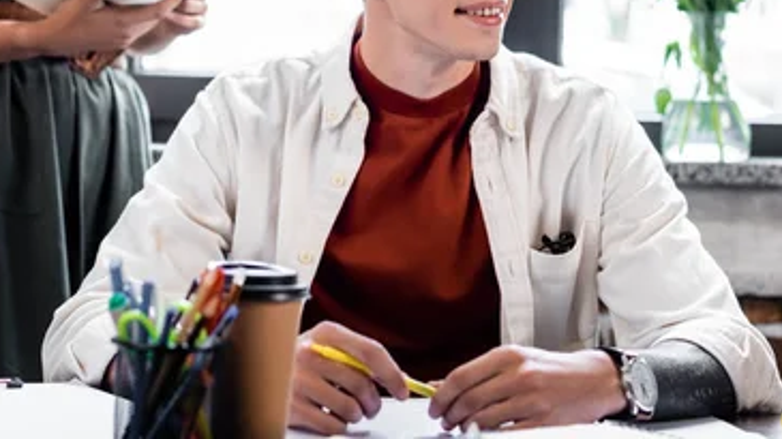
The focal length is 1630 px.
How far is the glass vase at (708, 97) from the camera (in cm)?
276.0
